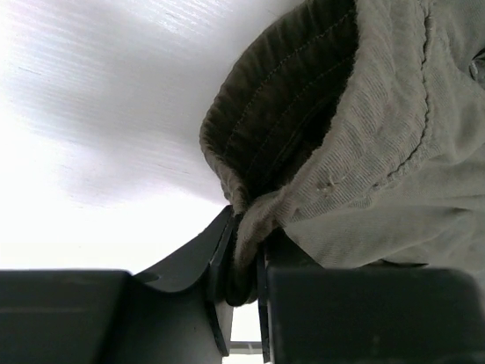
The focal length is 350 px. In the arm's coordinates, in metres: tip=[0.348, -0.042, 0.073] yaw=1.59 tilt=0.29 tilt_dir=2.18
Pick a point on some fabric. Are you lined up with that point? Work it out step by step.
Fabric: at (307, 121)
Where the gripper would land: (237, 174)
Error right in the picture ≈ 0.038 m
Error up in the picture ≈ 0.018 m
Picture right, in the arm's axes = (cos(yaw), sin(yaw)) = (cos(1.59), sin(1.59)) = (-0.019, 1.000)
Picture up, in the arm's axes = (-sin(yaw), cos(yaw)) = (-1.000, -0.019)
Move = error right × picture right + error up × picture up = 0.038 × (-0.019, 1.000) + 0.018 × (-1.000, -0.019) = (-0.019, 0.038) m
Target = tip + move = (0.348, -0.042) + (-0.019, 0.038) = (0.329, -0.004) m
Distance to move = √((-0.019)² + 0.038²) = 0.042 m
Lined up (within 0.02 m)? 0.042 ≥ 0.02, so no
